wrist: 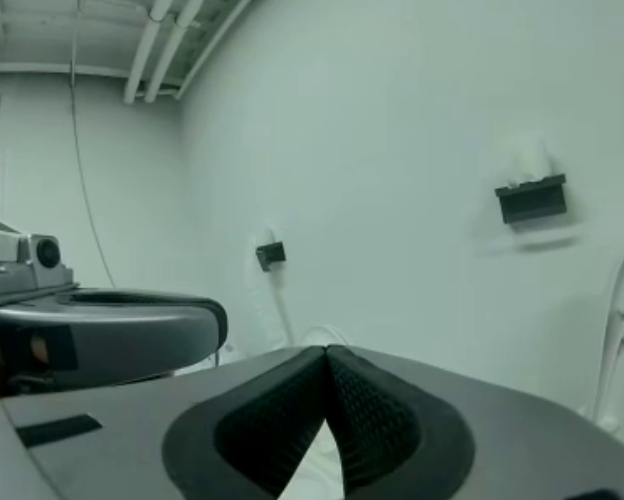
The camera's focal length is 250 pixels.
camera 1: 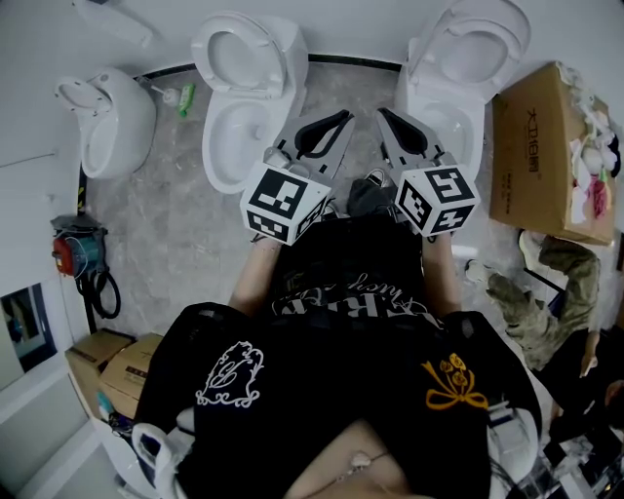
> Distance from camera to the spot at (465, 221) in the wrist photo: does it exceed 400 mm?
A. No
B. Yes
B
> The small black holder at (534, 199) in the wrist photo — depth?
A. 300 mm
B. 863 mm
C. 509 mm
C
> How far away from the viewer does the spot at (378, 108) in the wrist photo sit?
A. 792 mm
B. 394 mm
A
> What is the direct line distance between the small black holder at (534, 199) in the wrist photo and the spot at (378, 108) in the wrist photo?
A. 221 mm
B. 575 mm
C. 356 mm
B
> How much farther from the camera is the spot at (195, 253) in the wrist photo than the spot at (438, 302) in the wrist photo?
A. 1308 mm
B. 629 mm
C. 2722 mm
A
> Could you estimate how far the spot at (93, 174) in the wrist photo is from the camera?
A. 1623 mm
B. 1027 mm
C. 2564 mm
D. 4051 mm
A
